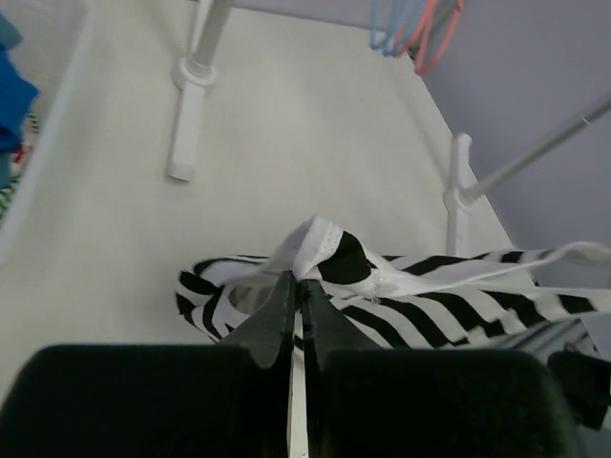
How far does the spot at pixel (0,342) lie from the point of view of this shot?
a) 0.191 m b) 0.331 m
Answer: b
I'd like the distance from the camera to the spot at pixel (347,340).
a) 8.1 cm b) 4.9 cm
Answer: a
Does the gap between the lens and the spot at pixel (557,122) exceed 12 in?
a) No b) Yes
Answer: b
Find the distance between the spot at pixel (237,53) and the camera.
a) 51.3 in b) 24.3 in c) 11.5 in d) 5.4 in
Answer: b
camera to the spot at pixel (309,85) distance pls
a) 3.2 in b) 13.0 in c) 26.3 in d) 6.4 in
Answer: c
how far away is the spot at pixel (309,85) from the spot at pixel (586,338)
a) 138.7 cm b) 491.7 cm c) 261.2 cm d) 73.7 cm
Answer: d
